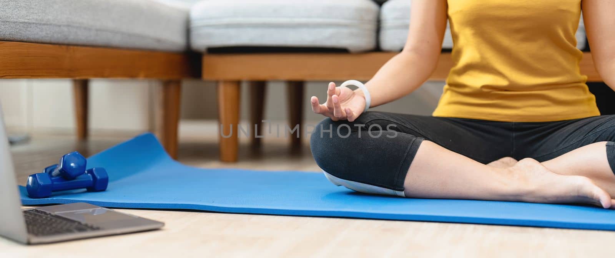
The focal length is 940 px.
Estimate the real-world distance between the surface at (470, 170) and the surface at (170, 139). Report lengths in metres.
~1.201 metres.

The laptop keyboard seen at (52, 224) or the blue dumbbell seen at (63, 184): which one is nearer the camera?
The laptop keyboard.

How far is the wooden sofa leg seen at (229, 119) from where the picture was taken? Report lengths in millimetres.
~2745 millimetres.

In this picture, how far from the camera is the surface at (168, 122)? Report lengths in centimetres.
~281.7 centimetres.

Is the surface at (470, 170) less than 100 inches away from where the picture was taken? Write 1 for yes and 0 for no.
1

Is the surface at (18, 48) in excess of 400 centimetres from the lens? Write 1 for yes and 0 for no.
0

